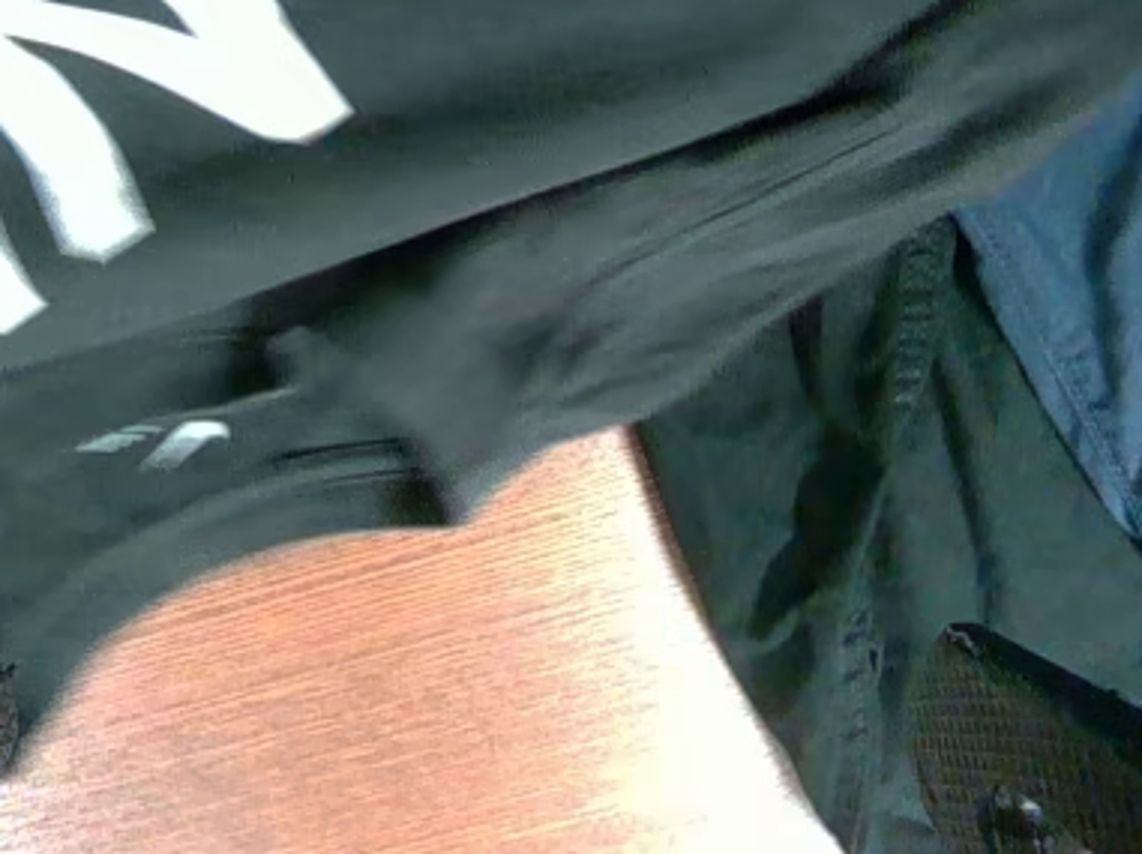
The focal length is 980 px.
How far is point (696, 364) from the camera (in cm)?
24.7
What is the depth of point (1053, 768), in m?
0.074
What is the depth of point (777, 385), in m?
0.253
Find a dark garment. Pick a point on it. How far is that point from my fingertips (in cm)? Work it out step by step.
Where the fingertips would meet: at (456, 671), depth ≈ 9.5 cm
Dark garment: at (870, 483), depth ≈ 24.9 cm
Forward = object depth - fingertip depth = 24.9 - 9.5 = 15.4 cm
Right of the fingertips ≈ 10.6 cm
Down from the fingertips ≈ 0.9 cm
Distance = √(forward² + right² + down²) = √(15.4² + 10.6² + 0.9²) = 18.7 cm
